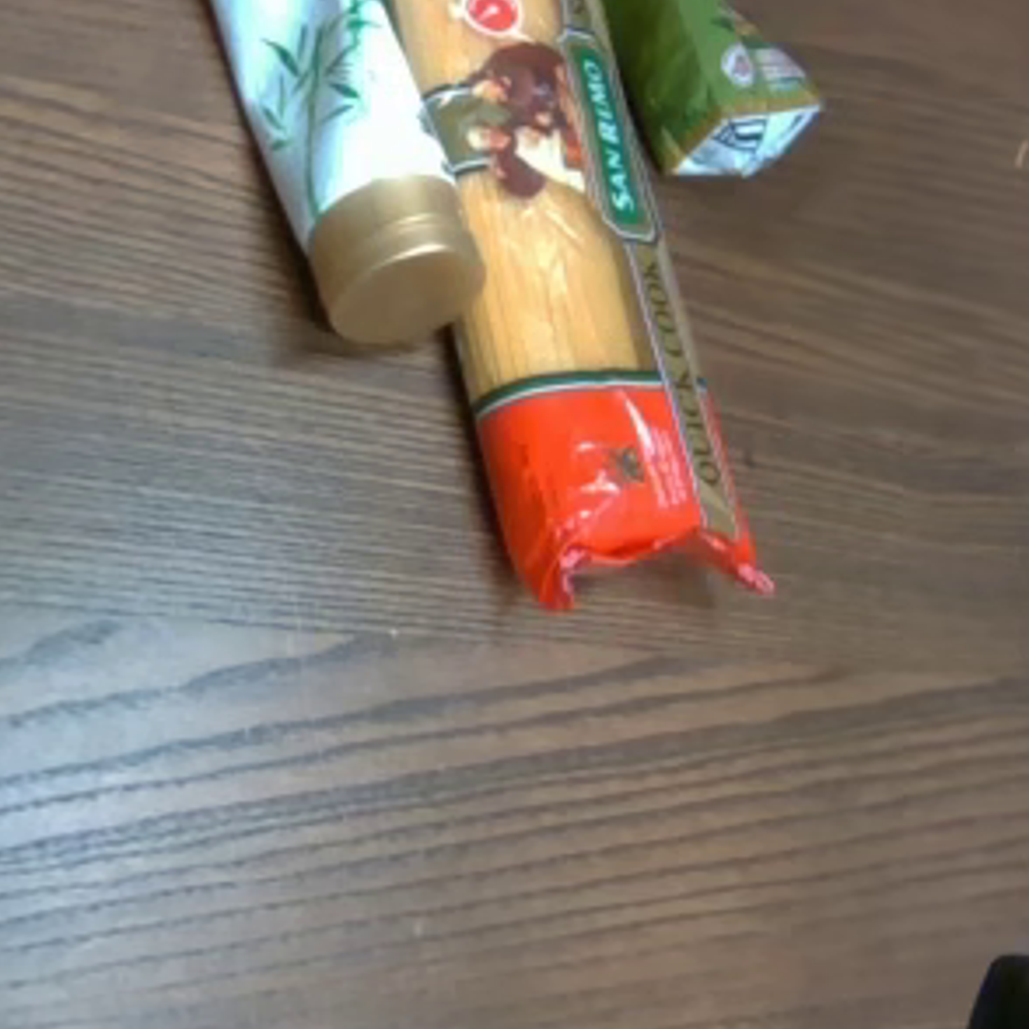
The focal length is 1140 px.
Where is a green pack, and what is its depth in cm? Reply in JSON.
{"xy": [729, 103], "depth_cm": 38.8}
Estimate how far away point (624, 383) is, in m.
0.344
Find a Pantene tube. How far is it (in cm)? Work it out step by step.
Location: (323, 78)
Edges: (275, 179), (421, 120)
Apparent size = √((421 - 275)² + (179 - 120)²) = 157 px
True size ≈ 4.6 cm
Distance = focal length · true size / apparent size = 1140 · 4.6 / 157 = 33.4 cm
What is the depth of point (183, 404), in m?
0.325
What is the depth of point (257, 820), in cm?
30.3
